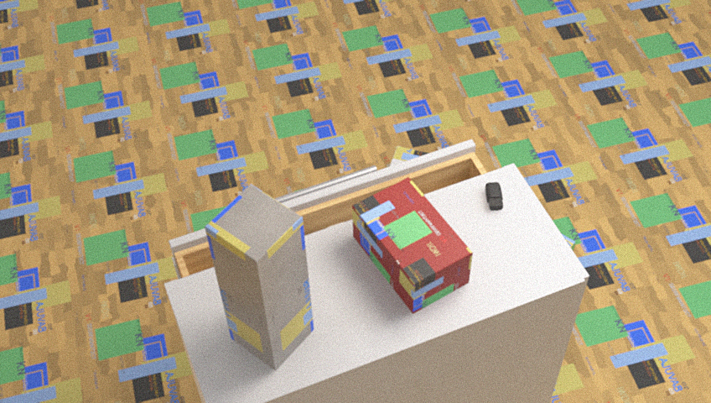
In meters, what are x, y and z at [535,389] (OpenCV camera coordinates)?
(0.247, 0.258, 1.351)

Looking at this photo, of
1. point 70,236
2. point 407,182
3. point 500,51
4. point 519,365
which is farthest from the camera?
point 500,51

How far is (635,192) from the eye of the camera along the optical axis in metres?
1.82

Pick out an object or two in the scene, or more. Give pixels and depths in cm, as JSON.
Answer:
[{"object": "plug", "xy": [494, 196], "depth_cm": 121.5}]

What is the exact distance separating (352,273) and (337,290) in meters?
0.03

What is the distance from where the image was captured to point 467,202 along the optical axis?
1.23 m

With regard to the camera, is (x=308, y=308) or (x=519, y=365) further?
(x=519, y=365)

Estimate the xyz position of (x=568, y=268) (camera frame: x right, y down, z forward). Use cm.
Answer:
(25.2, 7.9, 116.4)

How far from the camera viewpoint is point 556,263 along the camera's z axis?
1.17 meters

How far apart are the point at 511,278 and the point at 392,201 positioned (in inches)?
6.59

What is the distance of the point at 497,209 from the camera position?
3.981 ft

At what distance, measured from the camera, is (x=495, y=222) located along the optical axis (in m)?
1.21

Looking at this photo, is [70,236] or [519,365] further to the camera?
[70,236]

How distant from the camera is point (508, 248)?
1183 millimetres

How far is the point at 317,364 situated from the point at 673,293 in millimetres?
839

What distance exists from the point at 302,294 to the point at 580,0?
53.11 inches

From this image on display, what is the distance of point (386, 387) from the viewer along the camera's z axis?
1.16 m

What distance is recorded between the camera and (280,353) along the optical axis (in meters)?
1.07
